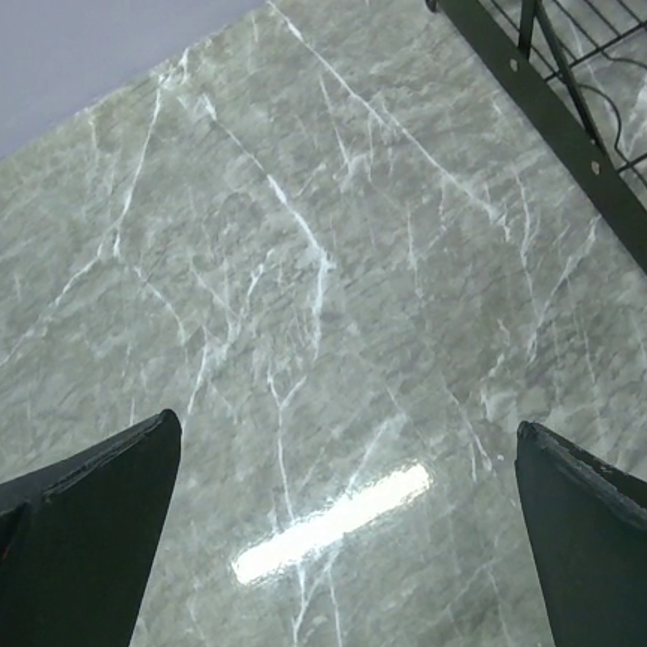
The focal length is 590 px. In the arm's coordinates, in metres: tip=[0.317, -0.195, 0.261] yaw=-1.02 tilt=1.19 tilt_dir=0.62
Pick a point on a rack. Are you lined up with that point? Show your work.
Rack: at (632, 88)
Spot straight below the gripper: (430, 501)
Offset right in the image ≈ 0.157 m
Offset up in the image ≈ 0.293 m
Image right, in the arm's axes = (cos(yaw), sin(yaw)) = (cos(-1.02), sin(-1.02)) = (0.523, -0.852)
Image up, in the arm's axes = (-sin(yaw), cos(yaw)) = (0.852, 0.523)
Move = offset right × image right + offset up × image up = 0.157 × (0.523, -0.852) + 0.293 × (0.852, 0.523) = (0.332, 0.019) m
Target = tip + move = (0.317, -0.195) + (0.332, 0.019) = (0.649, -0.176) m
Length of the move = √(0.332² + 0.019²) = 0.333 m
Lined up (within 0.02 m)? 0.333 ≥ 0.02, so no
